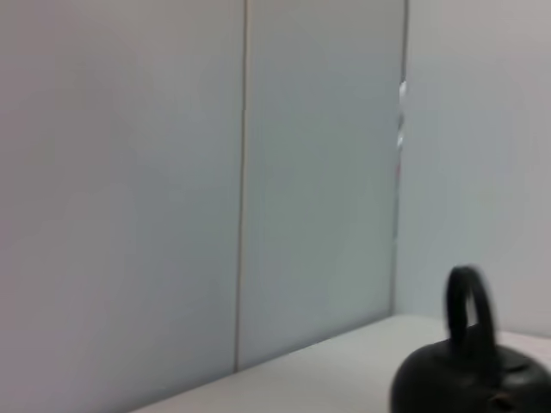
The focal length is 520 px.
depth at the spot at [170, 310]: 53.8 centimetres
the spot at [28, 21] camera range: 41.1 centimetres
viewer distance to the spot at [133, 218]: 49.5 centimetres
